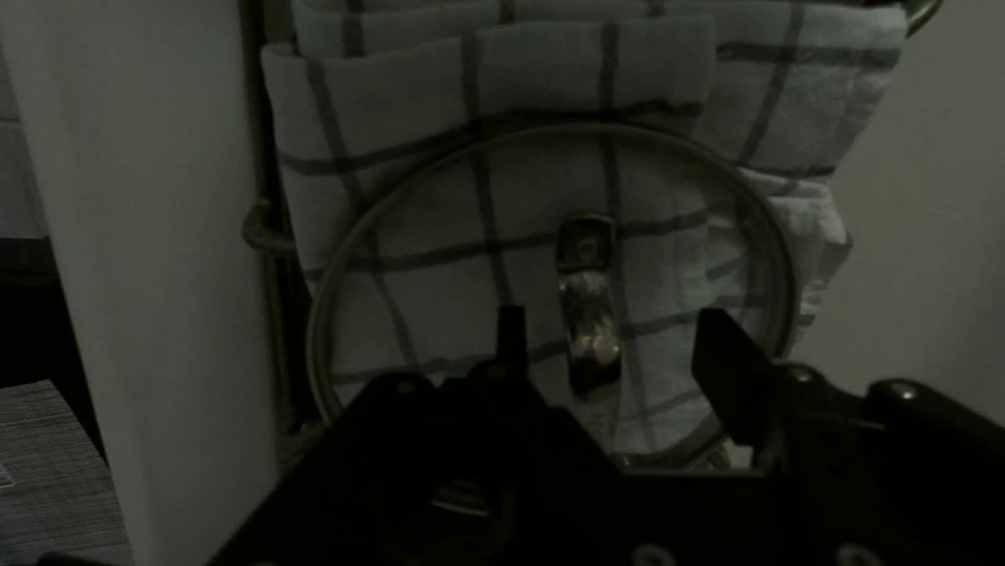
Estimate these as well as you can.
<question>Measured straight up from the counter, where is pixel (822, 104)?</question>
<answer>Its height is 6.3 cm.</answer>
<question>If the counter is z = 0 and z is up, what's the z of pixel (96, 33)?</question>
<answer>It's 0.0 cm up.</answer>
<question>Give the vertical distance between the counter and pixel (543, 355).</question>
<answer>Its height is 6.5 cm.</answer>
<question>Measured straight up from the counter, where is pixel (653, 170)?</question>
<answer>Its height is 6.3 cm.</answer>
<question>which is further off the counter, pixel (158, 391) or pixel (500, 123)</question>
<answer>It's pixel (500, 123).</answer>
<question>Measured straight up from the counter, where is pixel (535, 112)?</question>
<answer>It's 6.3 cm up.</answer>
